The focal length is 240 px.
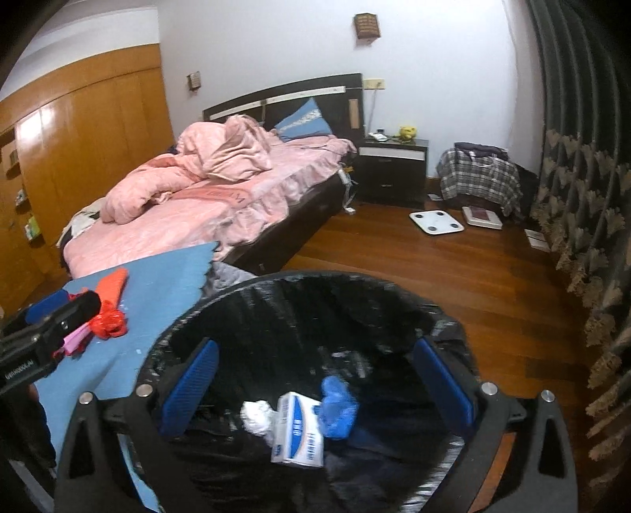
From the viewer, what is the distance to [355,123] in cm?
169.9

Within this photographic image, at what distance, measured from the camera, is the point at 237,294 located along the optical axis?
317mm

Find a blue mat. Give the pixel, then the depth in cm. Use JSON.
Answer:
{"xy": [165, 284], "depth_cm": 36.7}

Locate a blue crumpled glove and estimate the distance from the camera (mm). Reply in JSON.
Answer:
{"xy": [335, 406], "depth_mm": 271}

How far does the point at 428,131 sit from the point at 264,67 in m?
1.666

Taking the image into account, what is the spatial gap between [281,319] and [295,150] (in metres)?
1.443

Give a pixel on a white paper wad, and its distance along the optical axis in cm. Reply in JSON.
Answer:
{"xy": [256, 416], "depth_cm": 28.9}

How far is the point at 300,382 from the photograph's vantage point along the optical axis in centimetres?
33.8

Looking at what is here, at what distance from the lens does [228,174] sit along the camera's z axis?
3.258 ft

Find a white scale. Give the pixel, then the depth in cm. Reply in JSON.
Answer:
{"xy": [435, 222], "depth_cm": 141.3}

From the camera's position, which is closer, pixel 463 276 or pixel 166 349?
pixel 166 349

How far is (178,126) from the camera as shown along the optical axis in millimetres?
2655

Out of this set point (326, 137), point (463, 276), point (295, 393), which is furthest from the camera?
point (326, 137)

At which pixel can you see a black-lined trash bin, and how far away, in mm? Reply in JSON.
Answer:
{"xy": [275, 284], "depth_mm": 332}

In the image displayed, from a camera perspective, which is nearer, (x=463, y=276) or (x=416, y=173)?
(x=463, y=276)

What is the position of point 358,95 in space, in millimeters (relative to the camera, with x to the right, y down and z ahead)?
(344, -1396, 1559)

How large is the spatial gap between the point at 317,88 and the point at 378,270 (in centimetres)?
166.6

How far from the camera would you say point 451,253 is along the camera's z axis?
1.167 meters

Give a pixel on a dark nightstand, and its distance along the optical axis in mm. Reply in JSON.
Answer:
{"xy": [394, 170], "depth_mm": 1510}

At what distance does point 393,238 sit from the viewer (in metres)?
1.345

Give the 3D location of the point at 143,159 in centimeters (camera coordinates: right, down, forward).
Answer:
(-240.4, -153.4, 249.9)

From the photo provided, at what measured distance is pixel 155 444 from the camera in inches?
1.57

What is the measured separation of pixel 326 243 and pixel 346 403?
1.139m
